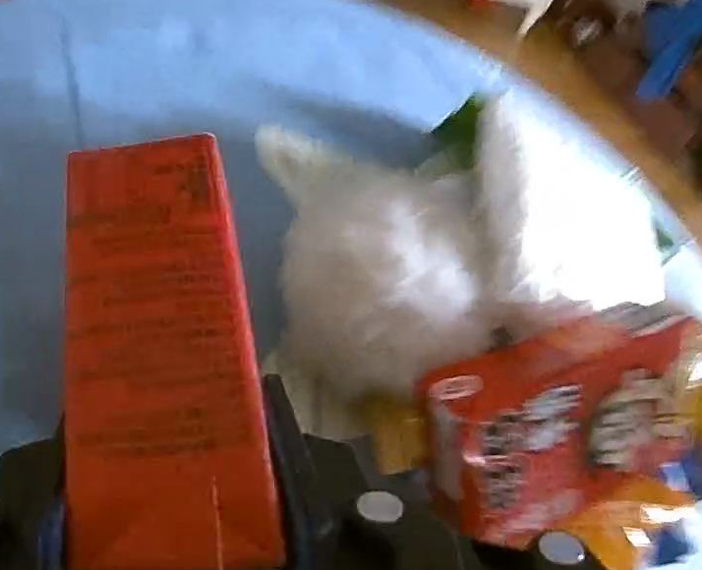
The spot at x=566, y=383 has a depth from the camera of 163 mm.
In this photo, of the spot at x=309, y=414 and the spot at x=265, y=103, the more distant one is the spot at x=265, y=103.
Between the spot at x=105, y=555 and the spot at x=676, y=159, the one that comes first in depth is the spot at x=105, y=555.
